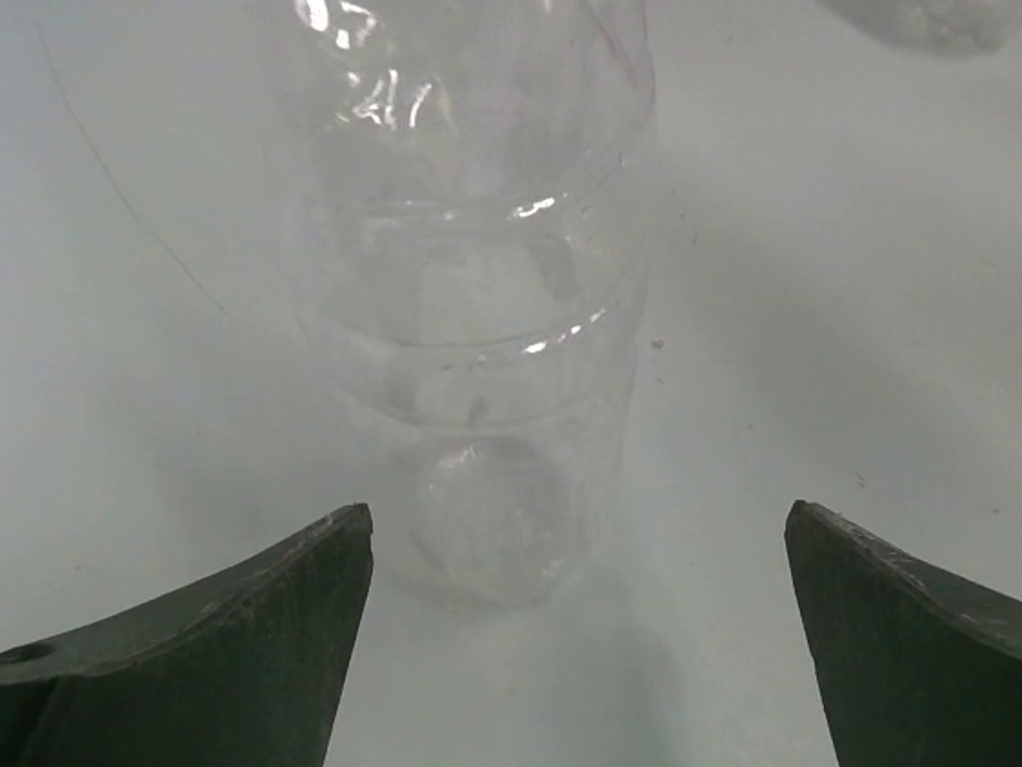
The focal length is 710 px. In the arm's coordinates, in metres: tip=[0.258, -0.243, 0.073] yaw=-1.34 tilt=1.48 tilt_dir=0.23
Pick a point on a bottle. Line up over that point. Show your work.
Bottle: at (466, 186)
Going straight down, the gripper lands at: (579, 635)
Offset right in the image ~ -0.049 m
Offset up in the image ~ 0.197 m
Image right, in the arm's axes = (cos(yaw), sin(yaw)) = (cos(-1.34), sin(-1.34)) = (0.229, -0.973)
Image up, in the arm's axes = (-sin(yaw), cos(yaw)) = (0.973, 0.229)
Move = offset right * image right + offset up * image up = -0.049 * (0.229, -0.973) + 0.197 * (0.973, 0.229) = (0.180, 0.093) m
Target = tip + move = (0.258, -0.243) + (0.180, 0.093) = (0.438, -0.150) m
Length of the move = sqrt(0.180**2 + 0.093**2) = 0.203 m
Lined up before the move (within 0.02 m)? 0.203 >= 0.02, so no
